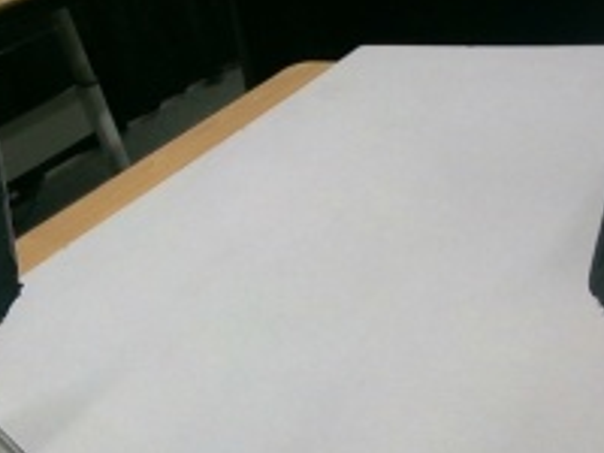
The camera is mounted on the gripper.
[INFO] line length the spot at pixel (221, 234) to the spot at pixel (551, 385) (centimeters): 23.5
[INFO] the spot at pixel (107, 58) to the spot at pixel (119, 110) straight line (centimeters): 19.7
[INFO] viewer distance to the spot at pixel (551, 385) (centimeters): 28.5
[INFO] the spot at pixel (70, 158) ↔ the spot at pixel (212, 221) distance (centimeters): 201.7
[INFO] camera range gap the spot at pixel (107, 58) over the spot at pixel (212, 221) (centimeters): 189.3
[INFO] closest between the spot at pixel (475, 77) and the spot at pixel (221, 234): spot at pixel (221, 234)
